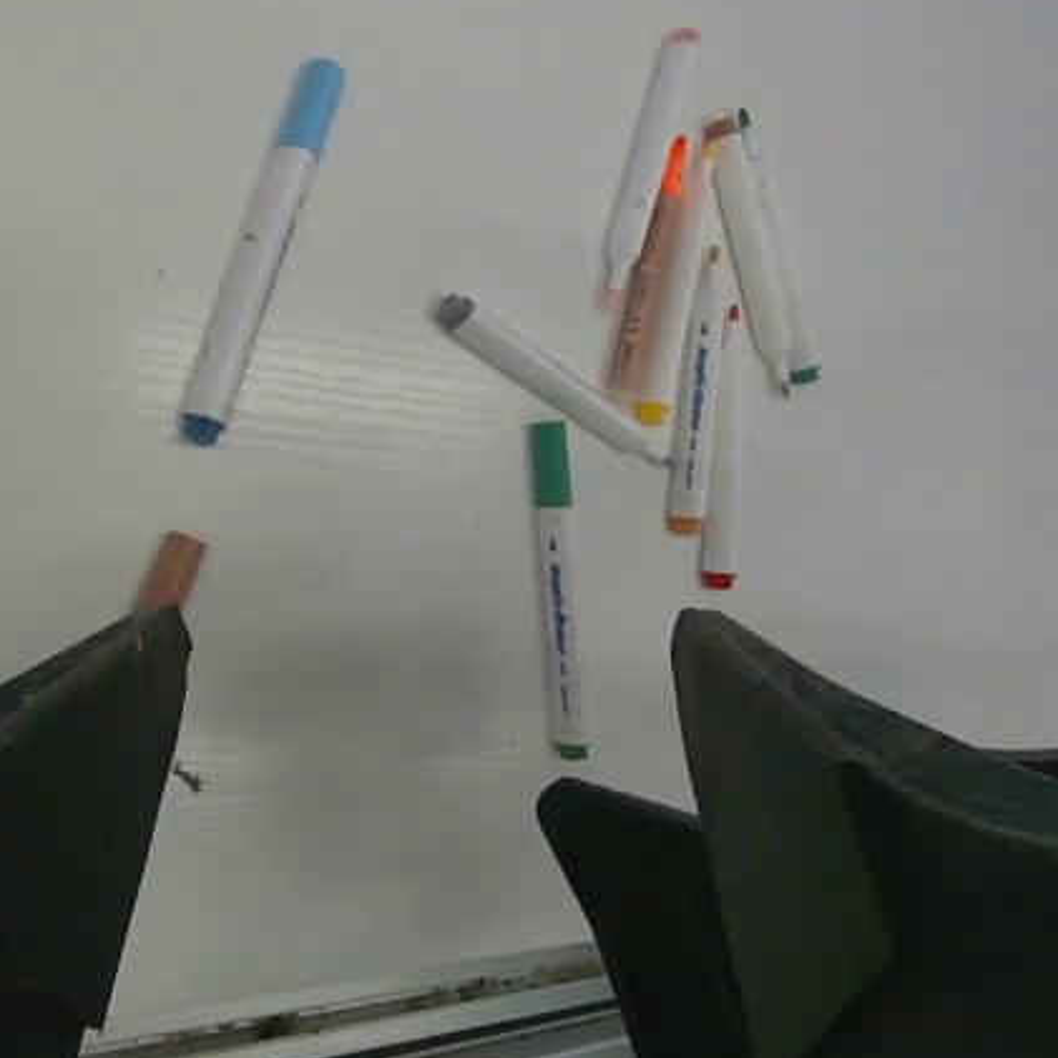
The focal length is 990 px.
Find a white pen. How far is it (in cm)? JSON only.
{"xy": [277, 197], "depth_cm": 29.1}
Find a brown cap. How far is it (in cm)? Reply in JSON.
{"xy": [177, 561], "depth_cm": 28.3}
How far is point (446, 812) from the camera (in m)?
0.34
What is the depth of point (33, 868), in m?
0.10
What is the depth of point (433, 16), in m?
0.32
